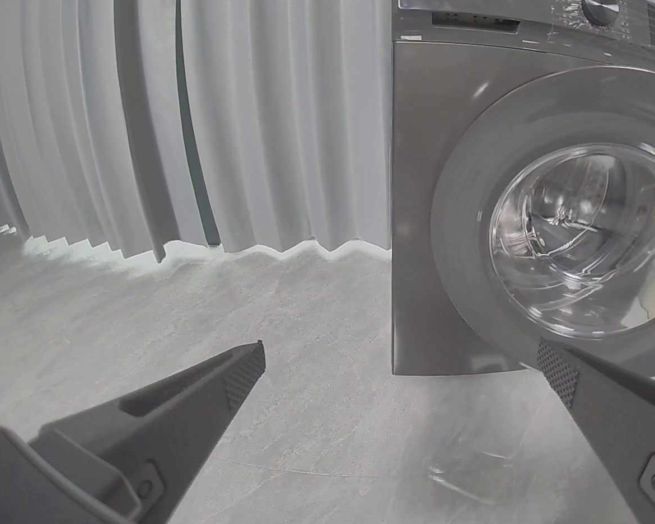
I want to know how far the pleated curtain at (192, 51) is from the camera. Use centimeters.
76.3 centimeters or so.
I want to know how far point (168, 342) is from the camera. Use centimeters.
87.1 centimeters or so.
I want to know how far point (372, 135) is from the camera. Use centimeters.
85.0 centimeters or so.
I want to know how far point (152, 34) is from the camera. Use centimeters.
72.6 centimeters or so.
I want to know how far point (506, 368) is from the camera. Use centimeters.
61.7 centimeters or so.
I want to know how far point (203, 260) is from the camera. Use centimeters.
122.7 centimeters or so.
